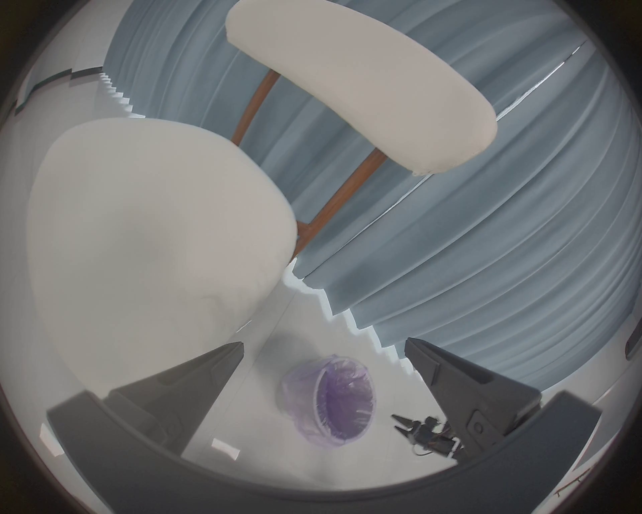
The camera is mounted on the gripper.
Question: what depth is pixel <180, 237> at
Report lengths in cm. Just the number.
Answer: 14.1

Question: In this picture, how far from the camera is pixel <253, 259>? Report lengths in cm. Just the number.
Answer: 18.9

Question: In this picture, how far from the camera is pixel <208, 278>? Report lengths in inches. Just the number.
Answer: 5.6

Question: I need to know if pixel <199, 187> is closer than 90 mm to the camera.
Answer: Nope

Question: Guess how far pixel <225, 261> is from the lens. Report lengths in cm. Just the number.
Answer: 16.4

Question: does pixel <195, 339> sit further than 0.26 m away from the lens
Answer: Nope

